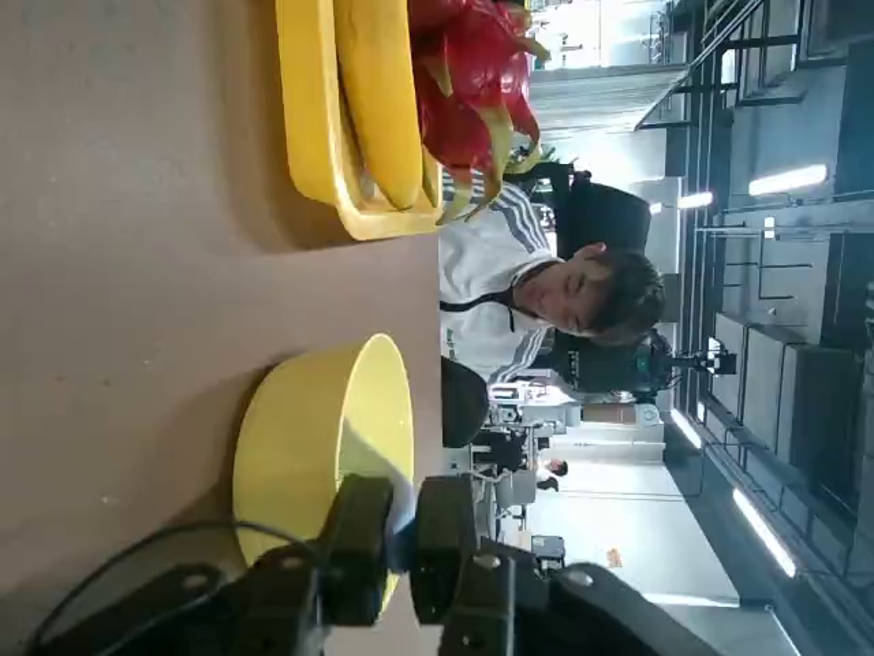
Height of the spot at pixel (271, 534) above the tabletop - 0.9 in
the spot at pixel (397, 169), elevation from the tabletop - 1.1 in
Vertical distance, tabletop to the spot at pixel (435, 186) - 1.7 in
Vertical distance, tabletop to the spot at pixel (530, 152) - 4.3 in
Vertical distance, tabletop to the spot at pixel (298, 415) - 1.2 in
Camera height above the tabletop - 4.5 in
